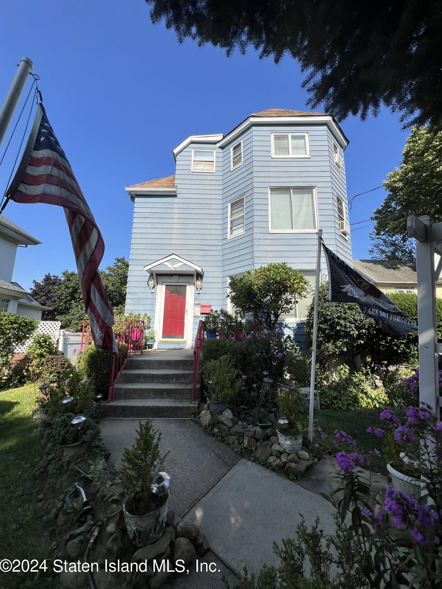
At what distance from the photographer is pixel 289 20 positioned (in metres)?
2.27

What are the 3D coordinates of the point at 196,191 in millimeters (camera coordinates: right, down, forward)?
(-1031, -4317, 10411)

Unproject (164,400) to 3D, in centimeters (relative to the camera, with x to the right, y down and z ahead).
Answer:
(-110, 207, 483)

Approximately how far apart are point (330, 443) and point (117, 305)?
79.1 feet

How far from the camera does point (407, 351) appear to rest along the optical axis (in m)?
6.79

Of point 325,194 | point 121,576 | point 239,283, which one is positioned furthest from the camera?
point 325,194

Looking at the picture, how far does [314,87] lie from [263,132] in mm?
8331

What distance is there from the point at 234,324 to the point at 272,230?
12.7 ft

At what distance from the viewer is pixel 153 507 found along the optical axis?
2037 mm

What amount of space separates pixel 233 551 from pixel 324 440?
214 centimetres

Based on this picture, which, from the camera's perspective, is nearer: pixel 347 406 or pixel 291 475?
pixel 291 475

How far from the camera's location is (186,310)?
9197 millimetres

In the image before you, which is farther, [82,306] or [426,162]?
[82,306]

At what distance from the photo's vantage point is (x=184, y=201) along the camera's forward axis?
1026 centimetres

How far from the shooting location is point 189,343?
29.0 ft

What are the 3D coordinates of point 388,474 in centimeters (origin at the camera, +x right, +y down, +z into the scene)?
(197, 212, 291)

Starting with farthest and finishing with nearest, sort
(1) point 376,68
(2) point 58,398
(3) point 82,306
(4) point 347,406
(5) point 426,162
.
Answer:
(3) point 82,306
(5) point 426,162
(4) point 347,406
(2) point 58,398
(1) point 376,68

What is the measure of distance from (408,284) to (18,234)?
22.8 m

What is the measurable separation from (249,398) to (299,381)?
6.15 feet

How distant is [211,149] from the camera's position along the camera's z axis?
1101 centimetres

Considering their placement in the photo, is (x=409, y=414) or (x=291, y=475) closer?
(x=409, y=414)

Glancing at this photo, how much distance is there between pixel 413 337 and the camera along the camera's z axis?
259 inches

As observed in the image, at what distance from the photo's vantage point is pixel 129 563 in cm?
185
